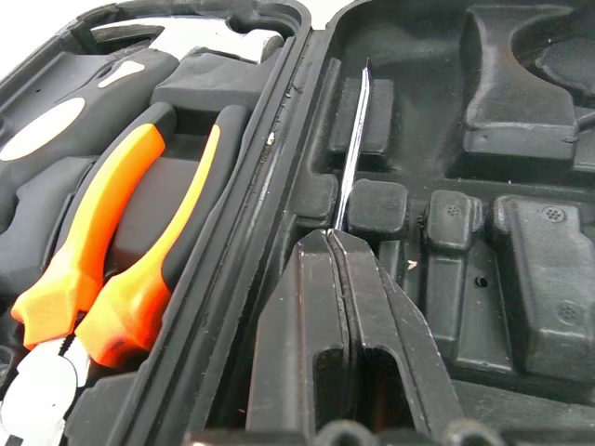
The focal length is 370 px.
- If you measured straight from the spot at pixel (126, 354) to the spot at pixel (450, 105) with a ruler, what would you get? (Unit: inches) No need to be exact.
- ~6 in
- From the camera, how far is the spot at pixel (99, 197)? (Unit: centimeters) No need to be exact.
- ~12 cm
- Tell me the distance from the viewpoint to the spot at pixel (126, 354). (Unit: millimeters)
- ~96 mm
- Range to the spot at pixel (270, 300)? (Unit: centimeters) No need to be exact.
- ~7 cm
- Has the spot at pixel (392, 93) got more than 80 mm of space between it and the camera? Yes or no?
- yes
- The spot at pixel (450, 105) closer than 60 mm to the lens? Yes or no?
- no
